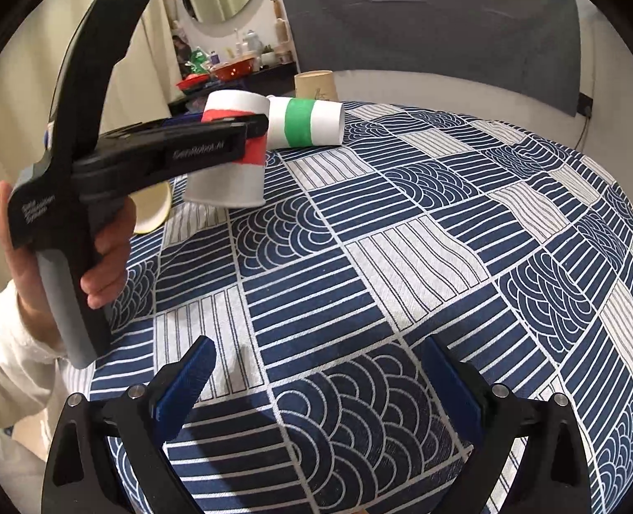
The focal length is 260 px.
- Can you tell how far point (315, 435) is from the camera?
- 9.8 centimetres.
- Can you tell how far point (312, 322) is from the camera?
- 14.0 centimetres.
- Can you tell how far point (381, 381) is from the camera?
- 11.1 centimetres.
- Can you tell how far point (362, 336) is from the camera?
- 12.9 centimetres.
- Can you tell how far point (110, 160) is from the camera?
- 6.6 centimetres.
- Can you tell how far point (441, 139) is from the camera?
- 27.5 centimetres.
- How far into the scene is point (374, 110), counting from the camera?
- 37.2 centimetres.
